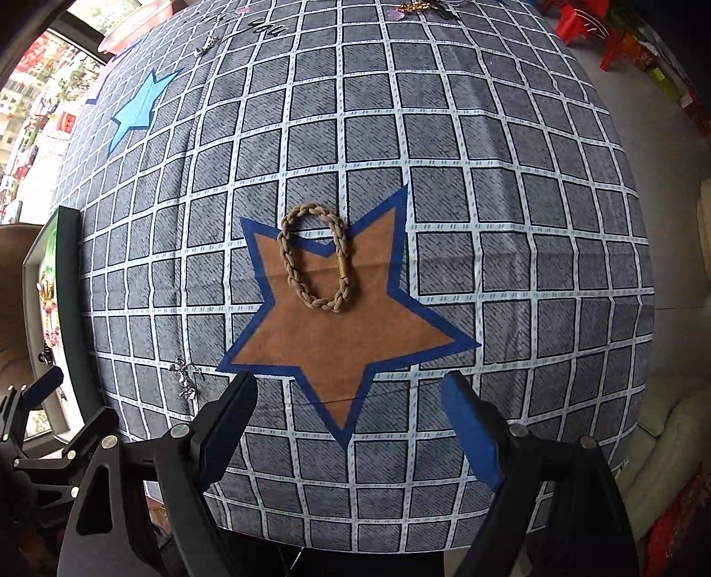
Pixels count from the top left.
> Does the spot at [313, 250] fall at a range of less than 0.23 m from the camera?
yes
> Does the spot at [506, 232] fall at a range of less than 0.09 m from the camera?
no
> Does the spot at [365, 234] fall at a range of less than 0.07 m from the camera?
no
